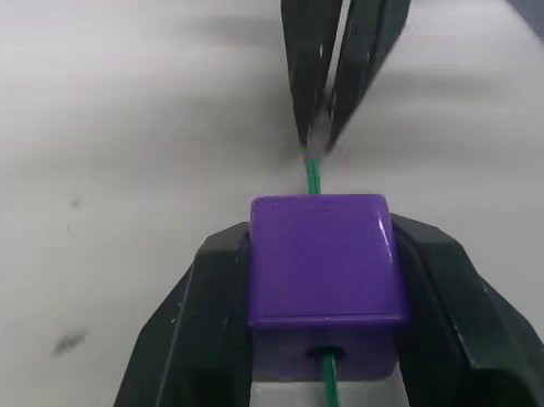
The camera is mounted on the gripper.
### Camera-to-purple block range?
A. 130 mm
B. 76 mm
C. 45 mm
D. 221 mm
B. 76 mm

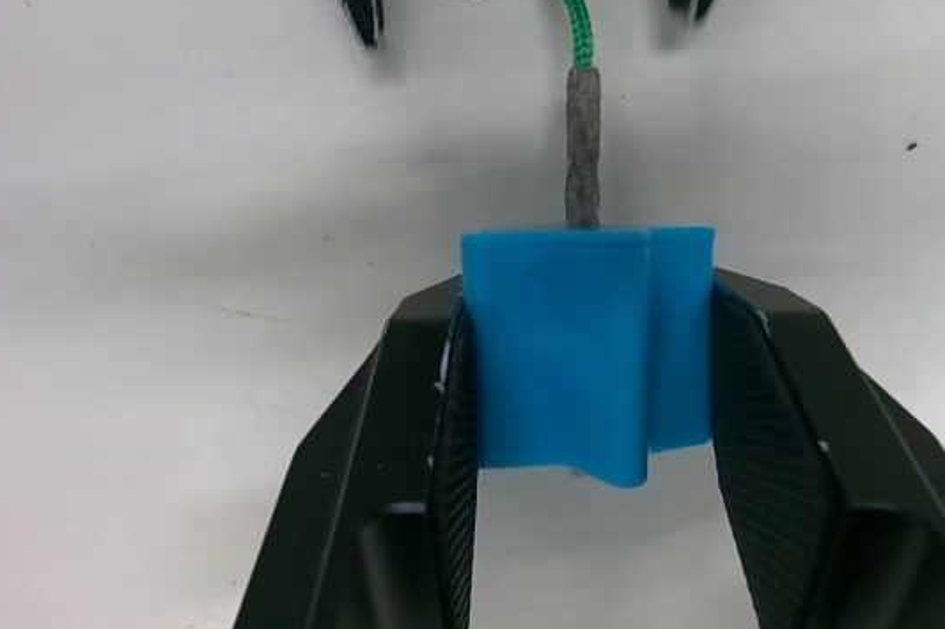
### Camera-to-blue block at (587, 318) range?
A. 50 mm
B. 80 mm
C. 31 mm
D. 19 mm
B. 80 mm

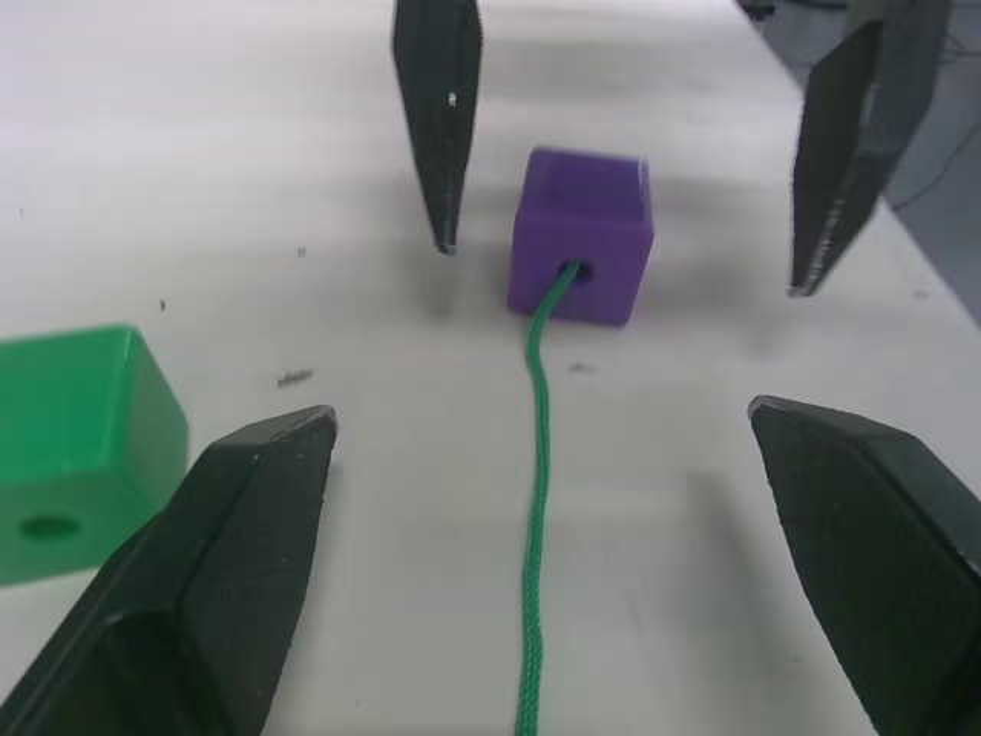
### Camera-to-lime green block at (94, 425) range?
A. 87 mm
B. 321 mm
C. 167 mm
A. 87 mm

